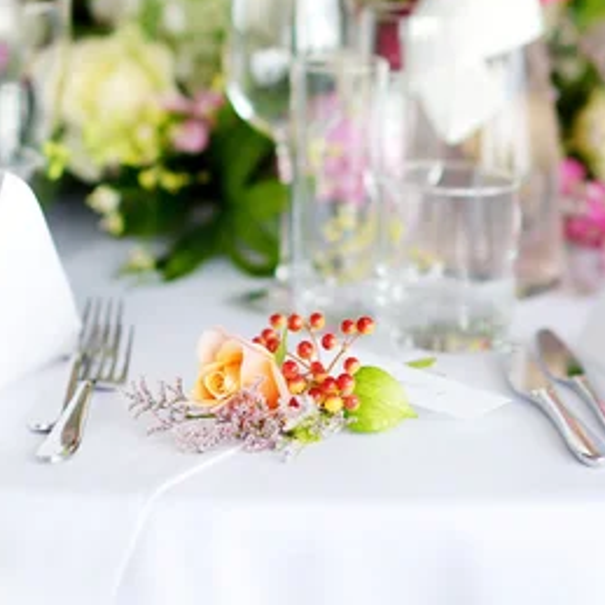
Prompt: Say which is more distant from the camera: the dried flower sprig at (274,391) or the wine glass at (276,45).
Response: the wine glass

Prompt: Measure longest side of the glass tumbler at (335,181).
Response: 16cm

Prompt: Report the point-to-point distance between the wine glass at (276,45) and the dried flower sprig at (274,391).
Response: 37cm

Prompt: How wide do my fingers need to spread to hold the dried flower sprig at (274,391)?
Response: 7cm

